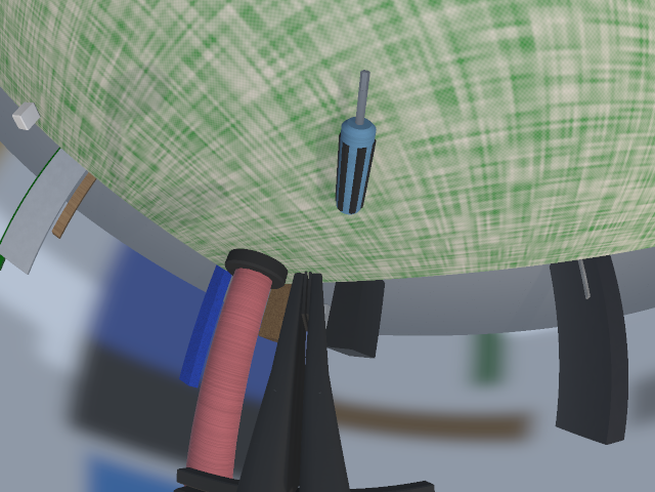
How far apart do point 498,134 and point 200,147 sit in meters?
0.206

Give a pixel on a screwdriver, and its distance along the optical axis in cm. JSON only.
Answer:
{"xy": [355, 155], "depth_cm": 13.4}

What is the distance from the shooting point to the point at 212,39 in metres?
0.097

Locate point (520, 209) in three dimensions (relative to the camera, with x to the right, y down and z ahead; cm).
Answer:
(15.0, -2.8, 15.9)

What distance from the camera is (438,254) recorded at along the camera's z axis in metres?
0.240

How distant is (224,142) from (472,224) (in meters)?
0.205

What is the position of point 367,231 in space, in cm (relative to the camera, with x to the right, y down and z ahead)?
(3.7, -1.3, 23.0)

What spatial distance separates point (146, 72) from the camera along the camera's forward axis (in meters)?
0.112

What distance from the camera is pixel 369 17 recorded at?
8.1 centimetres

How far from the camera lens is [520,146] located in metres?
0.115

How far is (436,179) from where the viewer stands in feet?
0.523

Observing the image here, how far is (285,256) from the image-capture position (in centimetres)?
31.4

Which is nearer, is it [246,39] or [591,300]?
[246,39]

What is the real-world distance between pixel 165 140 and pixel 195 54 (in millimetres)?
90

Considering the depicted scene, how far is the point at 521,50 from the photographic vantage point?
0.230ft

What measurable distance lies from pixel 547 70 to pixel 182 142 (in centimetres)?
24.4

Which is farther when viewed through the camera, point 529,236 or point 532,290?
point 532,290

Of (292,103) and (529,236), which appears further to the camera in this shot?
(529,236)
